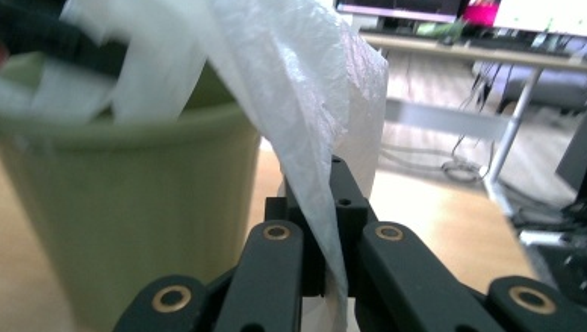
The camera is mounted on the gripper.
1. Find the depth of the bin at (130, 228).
203 mm
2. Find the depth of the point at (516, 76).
2706 mm
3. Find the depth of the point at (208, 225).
230 mm
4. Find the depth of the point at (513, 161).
2236 mm
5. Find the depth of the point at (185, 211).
210 mm
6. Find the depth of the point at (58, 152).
168 mm
